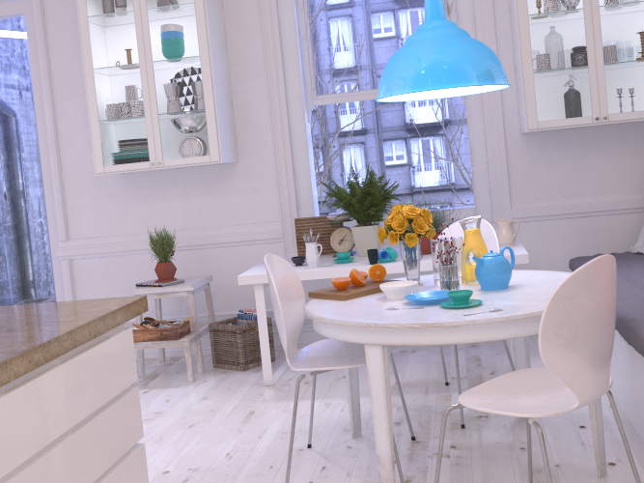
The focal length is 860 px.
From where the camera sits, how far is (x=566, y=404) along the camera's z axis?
2.45 metres

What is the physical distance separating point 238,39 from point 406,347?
222 centimetres

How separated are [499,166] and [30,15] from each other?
10.8 ft

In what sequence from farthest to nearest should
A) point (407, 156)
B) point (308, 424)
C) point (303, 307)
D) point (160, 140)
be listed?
point (407, 156), point (160, 140), point (308, 424), point (303, 307)

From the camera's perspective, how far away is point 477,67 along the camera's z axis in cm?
335

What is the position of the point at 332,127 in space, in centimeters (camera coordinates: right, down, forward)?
(11, -118, 877)

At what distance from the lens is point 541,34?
4.80 meters

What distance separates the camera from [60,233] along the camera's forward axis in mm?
5766

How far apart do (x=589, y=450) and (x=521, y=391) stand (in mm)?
858

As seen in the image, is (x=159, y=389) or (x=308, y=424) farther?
(x=159, y=389)

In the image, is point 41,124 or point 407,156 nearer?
point 41,124

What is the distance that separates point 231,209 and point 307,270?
4.10ft

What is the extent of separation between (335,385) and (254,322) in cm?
81

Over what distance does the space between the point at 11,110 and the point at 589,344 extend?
5459mm

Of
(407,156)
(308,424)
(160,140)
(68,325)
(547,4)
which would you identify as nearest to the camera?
(68,325)

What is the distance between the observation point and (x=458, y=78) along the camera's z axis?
131 inches

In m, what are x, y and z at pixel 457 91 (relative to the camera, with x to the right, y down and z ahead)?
(0.61, -0.68, 3.83)

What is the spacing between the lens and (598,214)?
5.22m

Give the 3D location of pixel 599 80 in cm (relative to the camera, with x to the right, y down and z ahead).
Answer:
(155, -90, 477)

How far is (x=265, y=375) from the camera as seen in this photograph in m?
4.64

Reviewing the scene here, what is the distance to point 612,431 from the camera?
136 inches

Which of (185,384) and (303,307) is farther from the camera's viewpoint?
(185,384)

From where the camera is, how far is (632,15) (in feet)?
15.5
